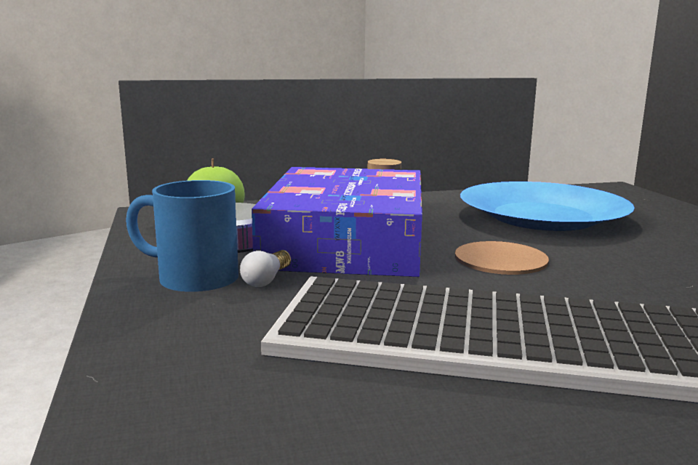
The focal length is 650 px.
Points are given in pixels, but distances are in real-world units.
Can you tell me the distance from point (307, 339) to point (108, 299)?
0.669 feet

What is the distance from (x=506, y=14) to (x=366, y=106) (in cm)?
290.0

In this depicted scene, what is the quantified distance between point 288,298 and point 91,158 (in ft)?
11.838

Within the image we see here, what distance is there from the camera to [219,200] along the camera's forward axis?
1.839ft

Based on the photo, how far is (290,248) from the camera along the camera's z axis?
0.616 meters

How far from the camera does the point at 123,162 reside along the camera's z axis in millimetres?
3941

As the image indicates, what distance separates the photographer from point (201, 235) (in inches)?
22.01

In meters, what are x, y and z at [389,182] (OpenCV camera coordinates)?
(0.045, -0.057, 0.724)

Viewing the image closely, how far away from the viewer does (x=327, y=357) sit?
44.5 cm

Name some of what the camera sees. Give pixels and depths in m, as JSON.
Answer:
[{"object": "box", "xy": [343, 221], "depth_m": 0.603}, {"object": "plate", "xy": [546, 205], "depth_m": 0.866}]

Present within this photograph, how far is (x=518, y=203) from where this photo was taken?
876 mm

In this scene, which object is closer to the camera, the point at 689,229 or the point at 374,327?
the point at 374,327

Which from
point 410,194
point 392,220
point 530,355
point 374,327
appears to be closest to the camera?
point 530,355

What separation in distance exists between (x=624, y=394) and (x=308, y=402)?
199 millimetres

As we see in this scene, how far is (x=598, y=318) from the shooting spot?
0.491 m

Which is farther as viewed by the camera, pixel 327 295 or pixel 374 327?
pixel 327 295

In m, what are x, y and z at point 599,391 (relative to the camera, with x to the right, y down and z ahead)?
(0.159, 0.101, 0.412)

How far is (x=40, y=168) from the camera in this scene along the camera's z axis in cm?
366.1
